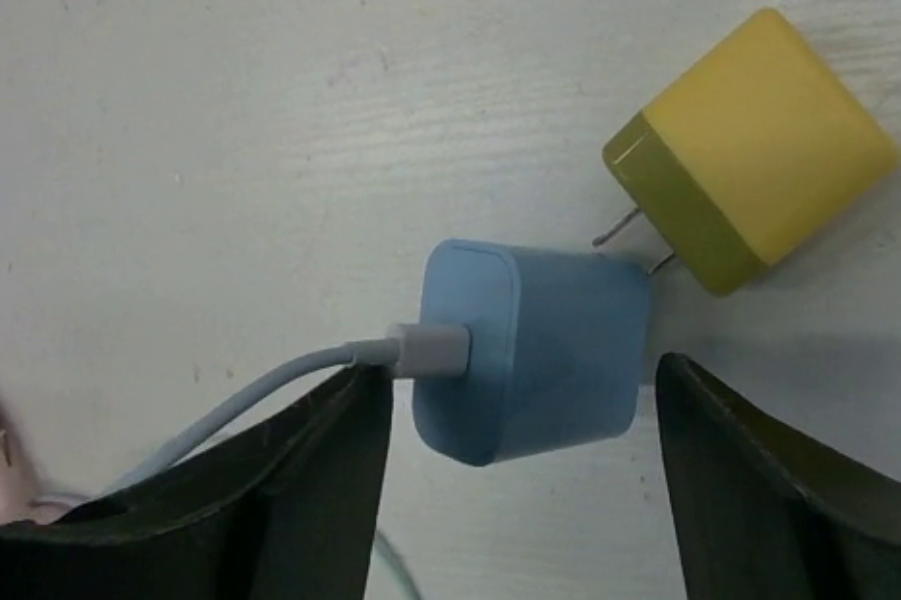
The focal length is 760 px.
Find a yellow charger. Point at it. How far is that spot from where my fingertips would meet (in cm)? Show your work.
Where the fingertips would meet: pixel (523, 371), depth ≈ 14.9 cm
Yellow charger: pixel (757, 153), depth ≈ 14.4 cm
Forward = object depth - fingertip depth = 14.4 - 14.9 = -0.5 cm
Right of the fingertips ≈ 4.4 cm
Down from the fingertips ≈ -4.2 cm
Straight-line distance = sqrt(forward^2 + right^2 + down^2) = sqrt((-0.5)^2 + 4.4^2 + (-4.2)^2) = 6.1 cm
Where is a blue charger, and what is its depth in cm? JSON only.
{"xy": [545, 336], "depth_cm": 13.5}
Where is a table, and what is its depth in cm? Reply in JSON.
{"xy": [132, 95], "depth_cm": 24.9}
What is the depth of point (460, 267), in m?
0.14
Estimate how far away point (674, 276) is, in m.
0.18
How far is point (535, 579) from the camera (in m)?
0.21
